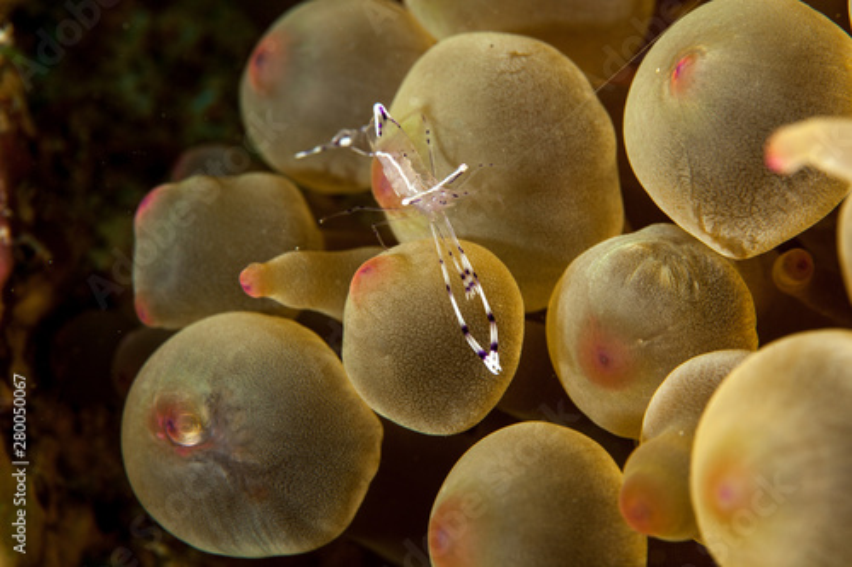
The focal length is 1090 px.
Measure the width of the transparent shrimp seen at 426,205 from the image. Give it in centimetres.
0.7 centimetres
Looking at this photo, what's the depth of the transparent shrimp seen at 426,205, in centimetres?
11.0 centimetres
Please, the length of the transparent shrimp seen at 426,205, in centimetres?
3.0 centimetres
